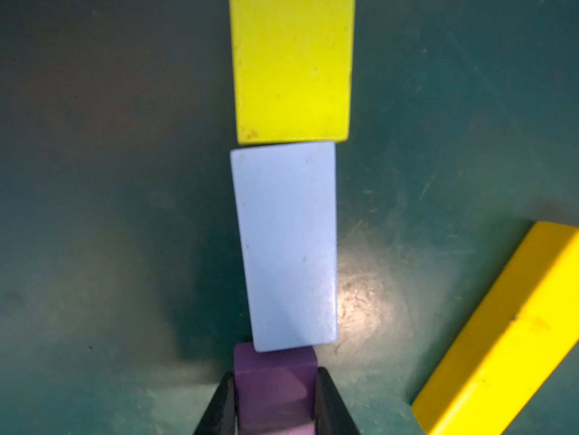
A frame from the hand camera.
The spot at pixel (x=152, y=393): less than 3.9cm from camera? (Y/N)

N.

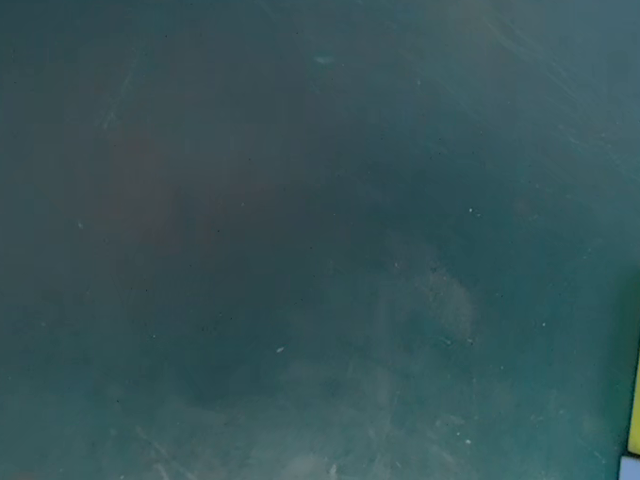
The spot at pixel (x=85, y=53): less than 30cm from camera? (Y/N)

Y.

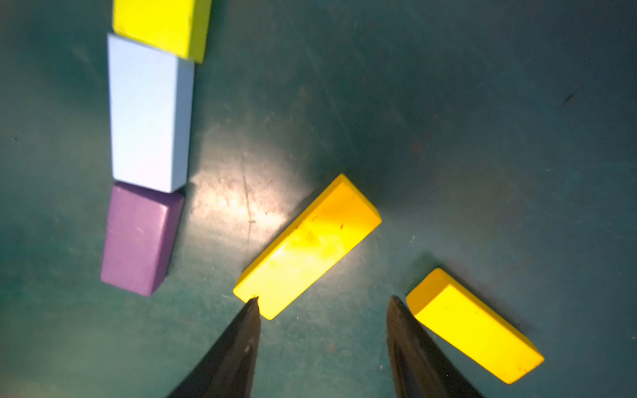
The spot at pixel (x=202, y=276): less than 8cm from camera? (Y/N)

N.

